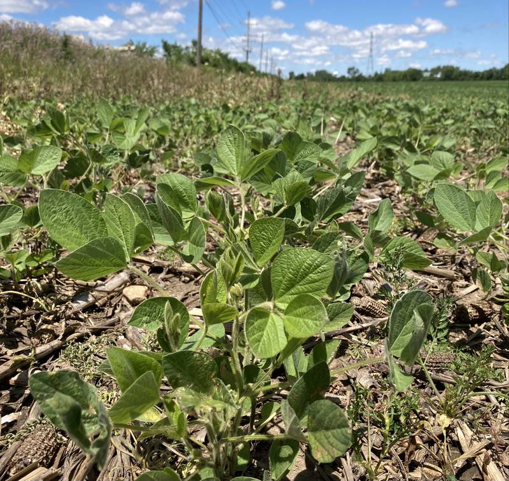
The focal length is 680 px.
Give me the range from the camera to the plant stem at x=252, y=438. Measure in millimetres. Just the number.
561

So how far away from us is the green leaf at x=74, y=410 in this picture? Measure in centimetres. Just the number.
44.3

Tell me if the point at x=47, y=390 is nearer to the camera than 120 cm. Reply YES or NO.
YES

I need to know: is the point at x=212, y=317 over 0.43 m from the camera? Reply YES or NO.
YES

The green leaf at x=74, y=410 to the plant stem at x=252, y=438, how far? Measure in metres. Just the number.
0.174

